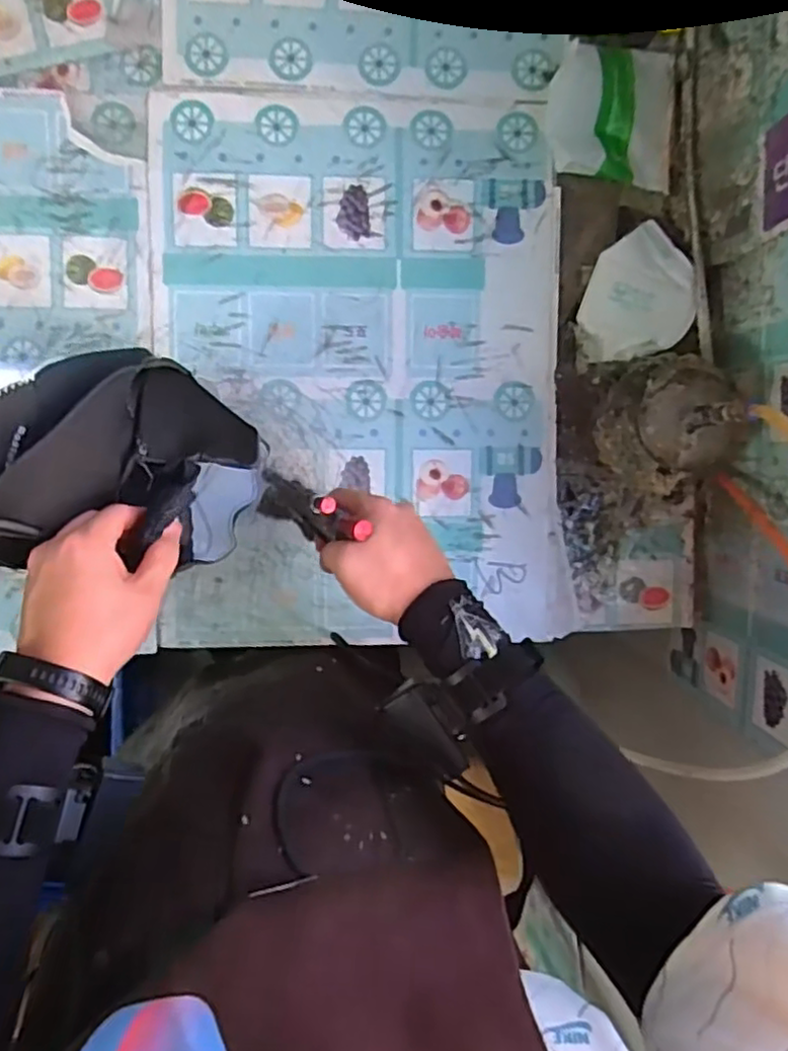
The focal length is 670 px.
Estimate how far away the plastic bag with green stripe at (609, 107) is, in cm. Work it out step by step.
Edges: (609, 47), (610, 181)
Physical span: about 12.8 cm
Span in the image = sqrt((610 - 609)^2 + (181 - 47)^2) = 134 px
Distance = focal length * physical span / span in the image = 670 * 12.8 / 134 = 64.0 cm
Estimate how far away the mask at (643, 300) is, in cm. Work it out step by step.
Edges: (643, 222), (643, 357)
Physical span: about 13.2 cm
Span in the image = 357 - 222 = 135 px
Distance = focal length * physical span / span in the image = 670 * 13.2 / 135 = 65.5 cm
